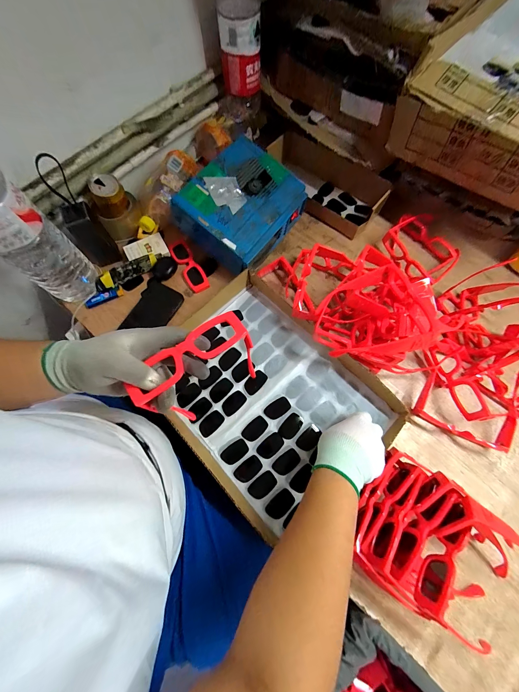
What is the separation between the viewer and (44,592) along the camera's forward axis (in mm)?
184

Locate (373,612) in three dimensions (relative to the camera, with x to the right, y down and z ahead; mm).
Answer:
(175, 410, 407)

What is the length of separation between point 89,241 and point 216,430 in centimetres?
46.8

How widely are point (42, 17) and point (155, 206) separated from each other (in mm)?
320

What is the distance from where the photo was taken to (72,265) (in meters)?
0.520

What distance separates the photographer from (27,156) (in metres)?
0.478

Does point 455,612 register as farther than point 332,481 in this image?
Yes

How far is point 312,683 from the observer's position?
0.701 ft

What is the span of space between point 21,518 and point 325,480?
0.991 ft

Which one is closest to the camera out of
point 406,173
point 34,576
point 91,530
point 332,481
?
point 34,576

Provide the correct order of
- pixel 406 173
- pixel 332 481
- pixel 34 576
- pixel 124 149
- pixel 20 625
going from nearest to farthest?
pixel 20 625
pixel 34 576
pixel 332 481
pixel 124 149
pixel 406 173

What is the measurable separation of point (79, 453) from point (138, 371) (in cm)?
10.5

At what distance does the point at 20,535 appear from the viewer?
201 mm

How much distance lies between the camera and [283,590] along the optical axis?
0.265 meters

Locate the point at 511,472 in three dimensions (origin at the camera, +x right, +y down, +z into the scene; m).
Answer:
(0.447, 0.224, 0.470)

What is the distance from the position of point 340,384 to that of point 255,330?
20.0 cm

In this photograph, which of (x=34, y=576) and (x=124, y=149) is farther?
(x=124, y=149)

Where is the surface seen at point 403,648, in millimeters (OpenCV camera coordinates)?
(214, 451, 395)

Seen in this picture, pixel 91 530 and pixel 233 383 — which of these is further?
pixel 233 383

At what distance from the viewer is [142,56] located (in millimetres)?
477

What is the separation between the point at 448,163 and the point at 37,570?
76.8cm

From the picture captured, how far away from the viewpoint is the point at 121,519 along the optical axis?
0.901 feet

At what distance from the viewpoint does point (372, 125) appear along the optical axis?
59.7 centimetres
